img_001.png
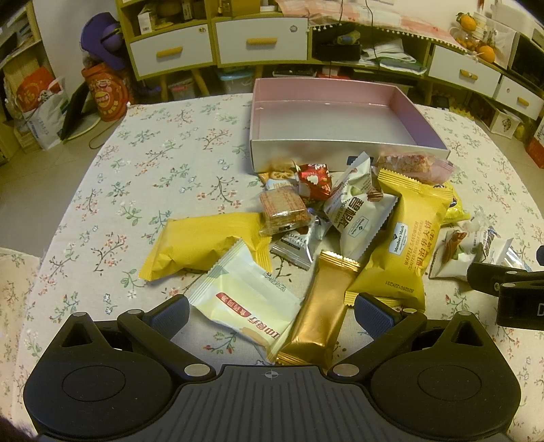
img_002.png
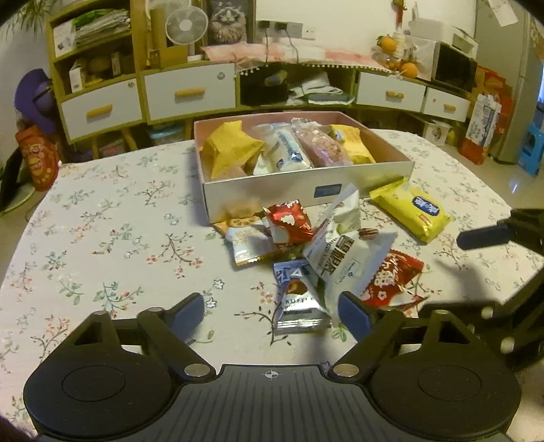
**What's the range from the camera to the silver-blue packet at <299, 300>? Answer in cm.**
17.4 centimeters

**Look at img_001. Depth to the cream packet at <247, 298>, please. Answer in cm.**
18.7 centimeters

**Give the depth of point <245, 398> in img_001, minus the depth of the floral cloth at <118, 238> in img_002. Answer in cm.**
-18.5 centimeters

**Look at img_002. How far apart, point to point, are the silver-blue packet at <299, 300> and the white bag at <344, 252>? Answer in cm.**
4.6 centimeters

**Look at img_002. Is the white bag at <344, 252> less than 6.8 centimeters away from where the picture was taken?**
No

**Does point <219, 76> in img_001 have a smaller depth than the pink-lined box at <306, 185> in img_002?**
No

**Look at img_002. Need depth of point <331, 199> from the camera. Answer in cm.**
27.2 centimeters

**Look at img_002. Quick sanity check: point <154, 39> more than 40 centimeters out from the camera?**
Yes

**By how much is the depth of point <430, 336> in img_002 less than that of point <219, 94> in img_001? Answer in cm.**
102.7 centimeters

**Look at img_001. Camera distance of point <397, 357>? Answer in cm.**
6.1 centimeters

